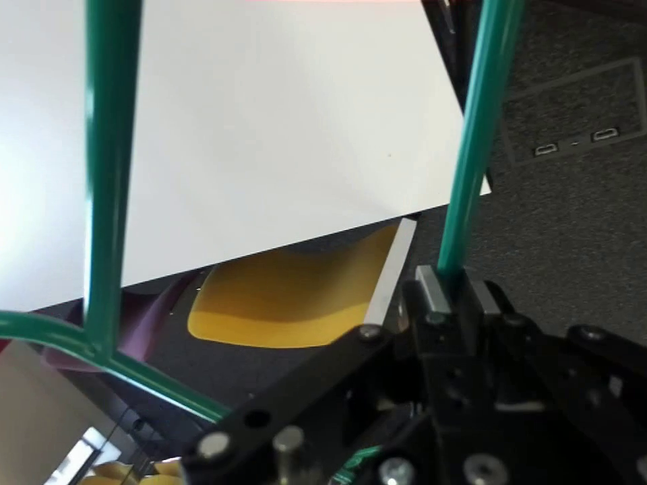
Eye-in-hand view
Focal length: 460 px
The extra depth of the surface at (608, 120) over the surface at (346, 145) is 55 centimeters.
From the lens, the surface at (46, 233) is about 98 centimeters away.
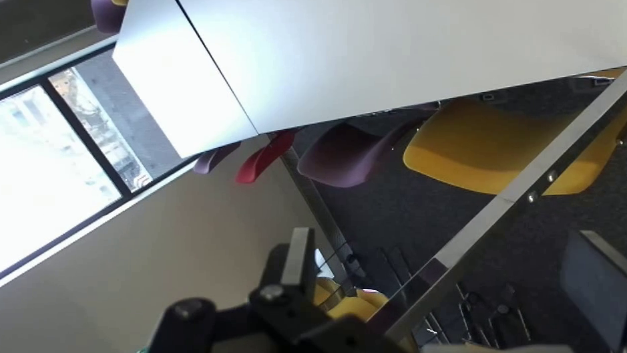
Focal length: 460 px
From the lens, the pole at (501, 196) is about 47 centimeters away.
